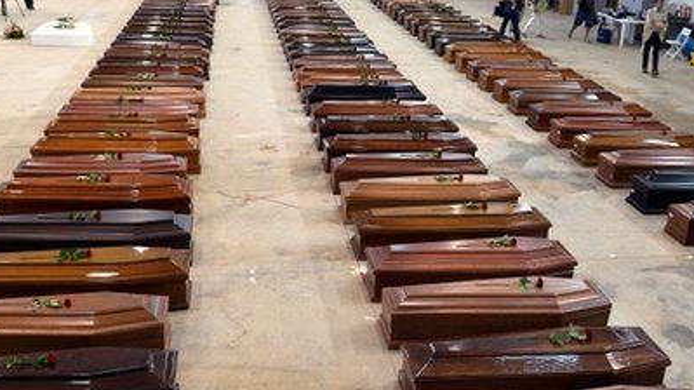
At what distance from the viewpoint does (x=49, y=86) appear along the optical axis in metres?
11.6

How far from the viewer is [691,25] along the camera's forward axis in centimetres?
1640

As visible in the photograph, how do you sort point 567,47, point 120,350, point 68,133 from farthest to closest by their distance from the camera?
point 567,47 > point 68,133 > point 120,350

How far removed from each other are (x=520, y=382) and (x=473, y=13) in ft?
59.6

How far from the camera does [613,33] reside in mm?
17702

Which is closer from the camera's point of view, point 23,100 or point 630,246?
point 630,246

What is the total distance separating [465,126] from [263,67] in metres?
4.47

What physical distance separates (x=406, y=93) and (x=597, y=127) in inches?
100

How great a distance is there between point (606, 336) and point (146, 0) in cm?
1538

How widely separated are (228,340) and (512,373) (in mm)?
1922

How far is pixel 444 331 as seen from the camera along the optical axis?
512 centimetres

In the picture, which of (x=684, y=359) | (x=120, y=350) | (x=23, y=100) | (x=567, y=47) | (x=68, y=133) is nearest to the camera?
(x=120, y=350)

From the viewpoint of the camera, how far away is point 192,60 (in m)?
12.1

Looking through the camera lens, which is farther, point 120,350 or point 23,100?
point 23,100

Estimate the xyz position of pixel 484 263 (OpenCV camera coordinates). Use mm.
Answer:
(973, 485, 5633)

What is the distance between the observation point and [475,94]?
39.9 feet

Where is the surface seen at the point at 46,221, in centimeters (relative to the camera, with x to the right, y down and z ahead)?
(-221, 20, 598)

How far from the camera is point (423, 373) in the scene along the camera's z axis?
437 centimetres

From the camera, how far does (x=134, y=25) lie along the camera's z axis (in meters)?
14.5

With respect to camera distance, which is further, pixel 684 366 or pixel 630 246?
pixel 630 246

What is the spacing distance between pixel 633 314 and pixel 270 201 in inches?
137

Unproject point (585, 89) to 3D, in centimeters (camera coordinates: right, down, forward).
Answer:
(340, -150, 1122)

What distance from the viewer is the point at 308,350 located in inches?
205
